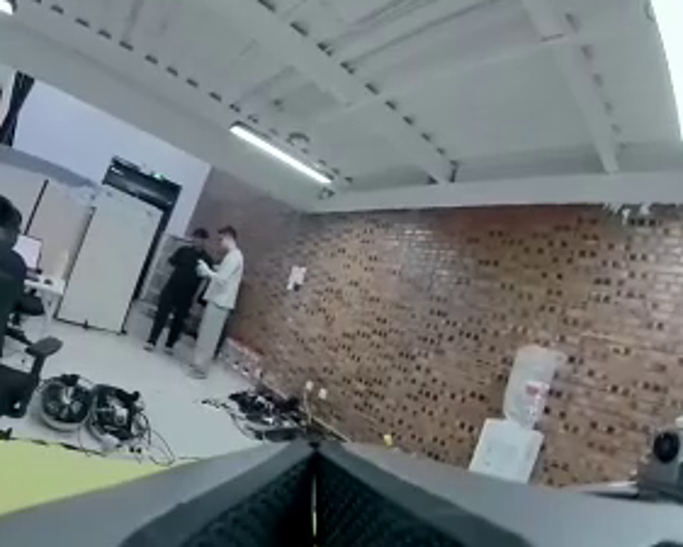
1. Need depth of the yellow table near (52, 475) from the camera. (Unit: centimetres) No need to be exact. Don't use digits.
forty-four centimetres
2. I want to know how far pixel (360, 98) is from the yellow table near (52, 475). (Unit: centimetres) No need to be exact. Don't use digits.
two hundred eighty-seven centimetres
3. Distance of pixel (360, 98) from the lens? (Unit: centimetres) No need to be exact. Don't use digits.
two hundred sixty-nine centimetres
